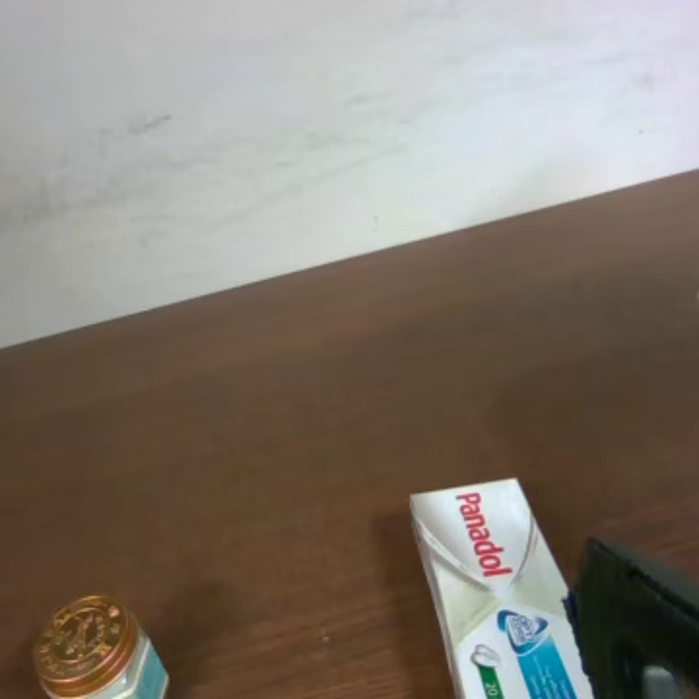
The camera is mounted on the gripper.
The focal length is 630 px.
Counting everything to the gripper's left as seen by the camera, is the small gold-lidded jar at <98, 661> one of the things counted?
yes
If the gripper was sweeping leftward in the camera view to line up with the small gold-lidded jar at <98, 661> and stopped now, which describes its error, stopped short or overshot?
stopped short
